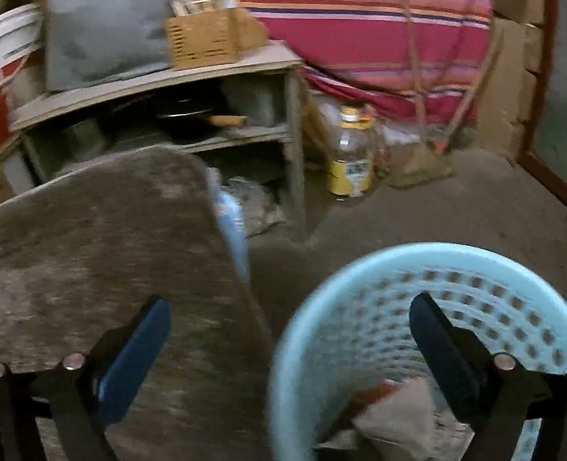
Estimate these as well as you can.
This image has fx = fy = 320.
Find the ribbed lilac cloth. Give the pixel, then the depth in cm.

I can't find the ribbed lilac cloth in this picture.

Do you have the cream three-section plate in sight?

No.

